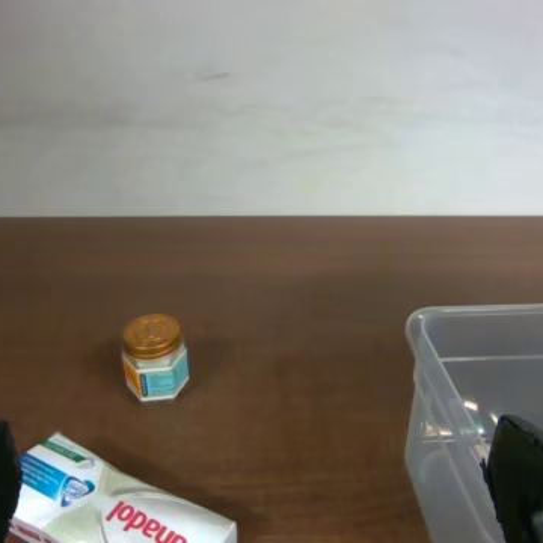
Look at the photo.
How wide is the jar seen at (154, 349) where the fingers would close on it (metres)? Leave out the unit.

0.042

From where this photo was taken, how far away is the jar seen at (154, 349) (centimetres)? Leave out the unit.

32.4

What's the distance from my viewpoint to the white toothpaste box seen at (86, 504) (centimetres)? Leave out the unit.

23.8

